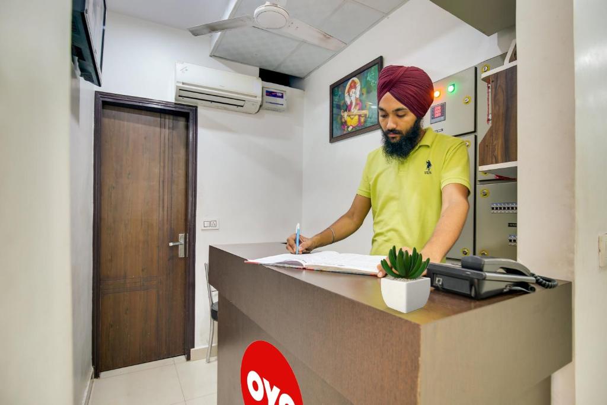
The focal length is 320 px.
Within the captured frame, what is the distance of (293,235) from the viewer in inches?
56.1

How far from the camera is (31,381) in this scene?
2.30ft

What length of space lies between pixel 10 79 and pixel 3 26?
0.31ft

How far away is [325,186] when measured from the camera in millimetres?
3143

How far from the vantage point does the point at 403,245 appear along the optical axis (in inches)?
56.7

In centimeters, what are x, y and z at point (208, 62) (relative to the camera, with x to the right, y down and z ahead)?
(-92, -137, 308)

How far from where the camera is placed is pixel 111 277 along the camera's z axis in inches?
110

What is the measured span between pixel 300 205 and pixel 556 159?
2.82 meters

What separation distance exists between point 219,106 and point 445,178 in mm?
2414

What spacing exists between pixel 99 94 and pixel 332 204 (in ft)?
7.30

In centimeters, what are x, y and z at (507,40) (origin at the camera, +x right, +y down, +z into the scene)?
(106, -85, 165)

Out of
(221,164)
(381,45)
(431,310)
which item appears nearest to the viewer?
(431,310)

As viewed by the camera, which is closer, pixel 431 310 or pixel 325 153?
pixel 431 310

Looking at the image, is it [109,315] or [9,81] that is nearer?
[9,81]

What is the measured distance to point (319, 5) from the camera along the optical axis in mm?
2262

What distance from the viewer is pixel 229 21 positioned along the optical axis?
180 cm

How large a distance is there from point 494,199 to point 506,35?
862 mm

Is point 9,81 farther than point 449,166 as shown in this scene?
No

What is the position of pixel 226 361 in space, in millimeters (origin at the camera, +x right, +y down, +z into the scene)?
(-378, 776, 1538)

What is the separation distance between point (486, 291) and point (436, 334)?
0.19 m

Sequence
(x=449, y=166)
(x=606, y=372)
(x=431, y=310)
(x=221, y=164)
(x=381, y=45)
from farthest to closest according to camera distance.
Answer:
(x=221, y=164), (x=381, y=45), (x=449, y=166), (x=606, y=372), (x=431, y=310)

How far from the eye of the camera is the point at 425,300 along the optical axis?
58 centimetres

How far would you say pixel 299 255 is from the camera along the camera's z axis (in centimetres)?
119
